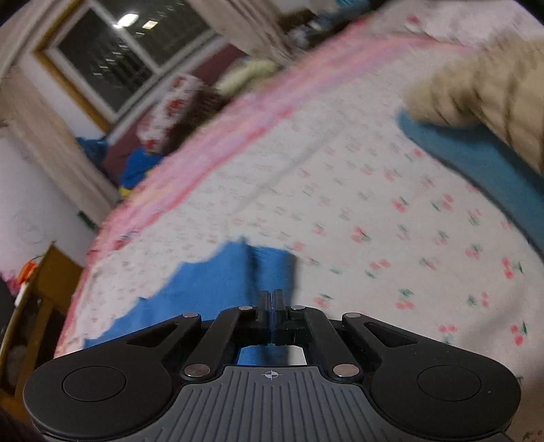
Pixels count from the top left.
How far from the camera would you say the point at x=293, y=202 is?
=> Close to 29.9 cm.
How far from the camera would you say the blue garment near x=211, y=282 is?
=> Close to 26.9 cm.
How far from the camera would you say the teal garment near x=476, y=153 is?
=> Close to 12.7 cm.
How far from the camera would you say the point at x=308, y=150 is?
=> Close to 35.3 cm.
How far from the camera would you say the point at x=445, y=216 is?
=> Close to 16.3 cm.
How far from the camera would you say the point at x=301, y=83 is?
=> Close to 59.5 cm.
